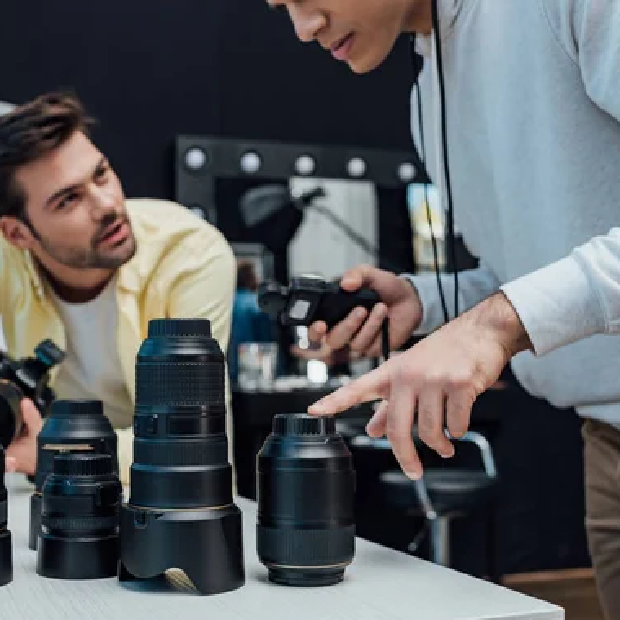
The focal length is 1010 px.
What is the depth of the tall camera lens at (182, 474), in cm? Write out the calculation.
Opposite edges: (200, 319), (200, 593)
Actual size ~ 20.4 cm
Size in the image = 593 - 319 = 274 px
Depth = focal length * actual size / size in the image = 1010 * 20.4 / 274 = 75.2 cm
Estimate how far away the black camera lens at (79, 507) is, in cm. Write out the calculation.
Opposite edges: (83, 452), (76, 579)
Actual size ~ 10.1 cm
Size in the image = sqrt((83 - 76)**2 + (579 - 452)**2) = 127 px
Depth = focal length * actual size / size in the image = 1010 * 10.1 / 127 = 80.3 cm
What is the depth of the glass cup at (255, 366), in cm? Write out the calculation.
Opposite edges: (257, 342), (257, 390)
Actual size ~ 16.0 cm
Size in the image = 390 - 342 = 48 px
Depth = focal length * actual size / size in the image = 1010 * 16.0 / 48 = 336.7 cm
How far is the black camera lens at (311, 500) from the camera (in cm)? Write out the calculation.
Opposite edges: (306, 414), (305, 587)
Actual size ~ 13.3 cm
Size in the image = sqrt((306 - 305)**2 + (587 - 414)**2) = 173 px
Depth = focal length * actual size / size in the image = 1010 * 13.3 / 173 = 77.6 cm
